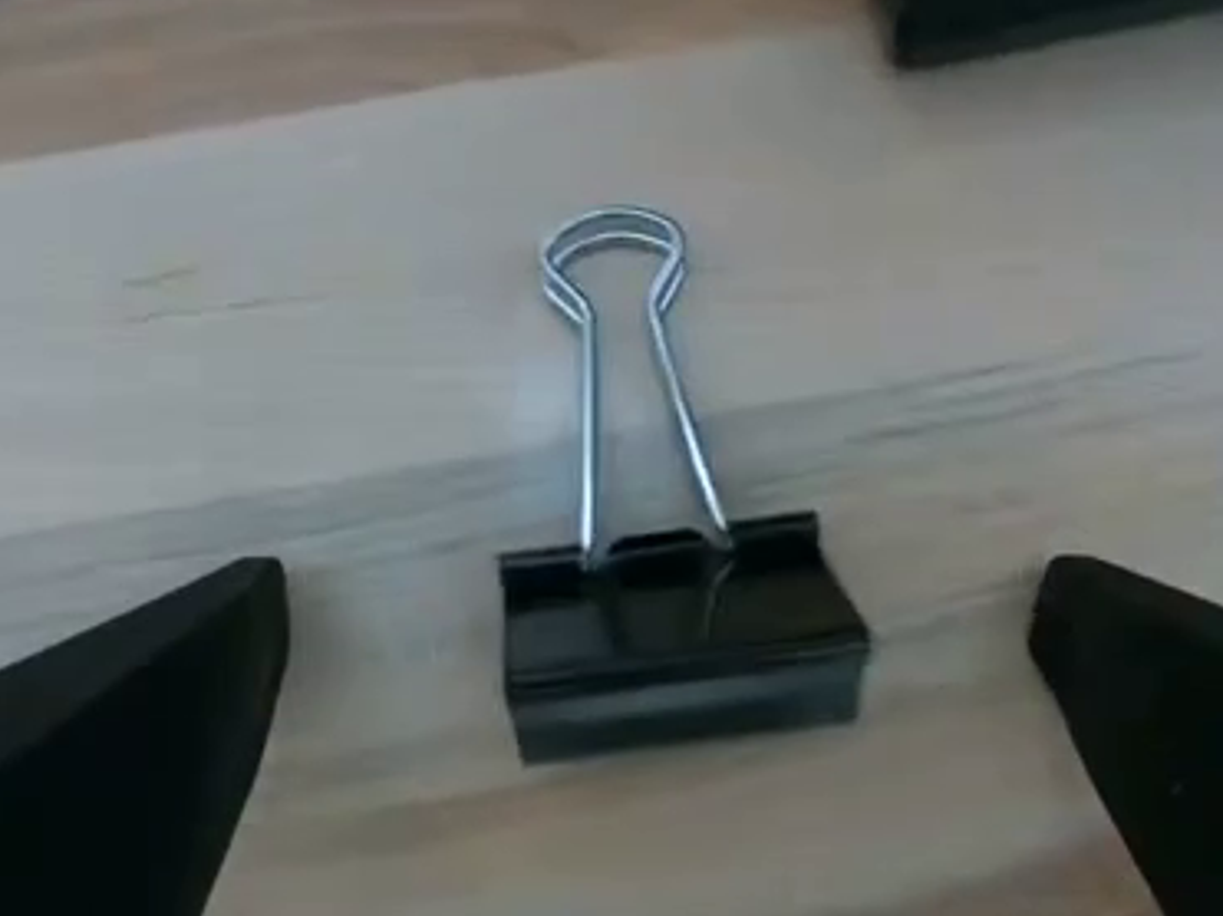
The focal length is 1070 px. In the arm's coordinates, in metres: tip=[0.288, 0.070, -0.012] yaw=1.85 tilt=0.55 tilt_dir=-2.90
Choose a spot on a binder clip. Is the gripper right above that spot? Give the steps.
Binder clip: pixel (684, 634)
Spot straight below the gripper: (677, 613)
Offset right in the picture ≈ -0.001 m
Offset up in the picture ≈ -0.003 m
Picture right, in the arm's axes = (cos(yaw), sin(yaw)) = (cos(1.85), sin(1.85)) = (-0.276, 0.961)
Picture up, in the arm's axes = (-sin(yaw), cos(yaw)) = (-0.961, -0.276)
Move = offset right × picture right + offset up × picture up = -0.001 × (-0.276, 0.961) + (-0.003) × (-0.961, -0.276) = (0.003, 0.000) m
New position = tip + move = (0.288, 0.070) + (0.003, 0.000) = (0.291, 0.070) m
Distance to move = √(0.003² + 0.000²) = 0.003 m
Lined up (within 0.02 m)? 0.003 < 0.02, so yes
